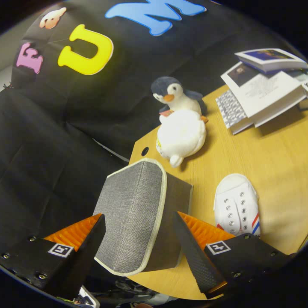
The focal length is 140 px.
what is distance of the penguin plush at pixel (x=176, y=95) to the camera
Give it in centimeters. 40.3
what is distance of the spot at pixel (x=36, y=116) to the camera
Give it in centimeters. 83.7
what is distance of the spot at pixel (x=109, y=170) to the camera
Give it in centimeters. 107.1
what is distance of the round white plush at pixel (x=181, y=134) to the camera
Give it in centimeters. 37.8
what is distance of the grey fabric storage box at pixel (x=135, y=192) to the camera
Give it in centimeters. 24.2
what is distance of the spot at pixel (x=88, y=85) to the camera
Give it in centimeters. 63.9
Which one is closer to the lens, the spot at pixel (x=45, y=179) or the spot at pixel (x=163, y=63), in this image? spot at pixel (x=163, y=63)
